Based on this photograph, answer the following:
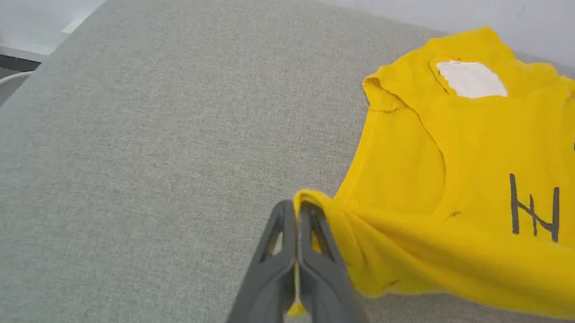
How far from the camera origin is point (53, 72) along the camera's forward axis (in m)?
0.308

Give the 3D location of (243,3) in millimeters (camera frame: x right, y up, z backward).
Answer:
(-52, 188, -405)

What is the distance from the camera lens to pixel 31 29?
73.9 cm

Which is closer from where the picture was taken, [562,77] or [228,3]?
[562,77]

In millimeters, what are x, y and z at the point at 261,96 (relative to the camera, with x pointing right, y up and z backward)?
(-22, 55, -289)

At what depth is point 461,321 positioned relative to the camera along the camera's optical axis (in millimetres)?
198

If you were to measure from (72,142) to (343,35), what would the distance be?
0.278m

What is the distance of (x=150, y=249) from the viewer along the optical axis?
207mm

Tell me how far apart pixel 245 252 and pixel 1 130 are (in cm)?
21.7

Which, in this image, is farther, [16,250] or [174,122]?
[174,122]

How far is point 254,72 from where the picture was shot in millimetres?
309

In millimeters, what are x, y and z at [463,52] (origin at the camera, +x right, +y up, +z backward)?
(189, 118, -350)

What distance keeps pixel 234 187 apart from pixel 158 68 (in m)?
0.149

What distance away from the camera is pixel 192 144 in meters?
0.253

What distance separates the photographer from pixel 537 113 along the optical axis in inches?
11.51

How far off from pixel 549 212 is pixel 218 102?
0.267 meters

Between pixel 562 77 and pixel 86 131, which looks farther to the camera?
pixel 562 77

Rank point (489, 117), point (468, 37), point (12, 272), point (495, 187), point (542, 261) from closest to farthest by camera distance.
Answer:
1. point (542, 261)
2. point (12, 272)
3. point (495, 187)
4. point (489, 117)
5. point (468, 37)

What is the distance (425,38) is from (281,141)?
0.821 feet

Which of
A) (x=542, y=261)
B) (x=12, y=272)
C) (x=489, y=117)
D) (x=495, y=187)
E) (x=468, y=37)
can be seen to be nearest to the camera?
(x=542, y=261)

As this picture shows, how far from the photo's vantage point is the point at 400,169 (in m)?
0.250

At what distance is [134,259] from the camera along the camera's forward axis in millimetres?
202

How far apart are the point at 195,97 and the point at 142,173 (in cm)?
8.0
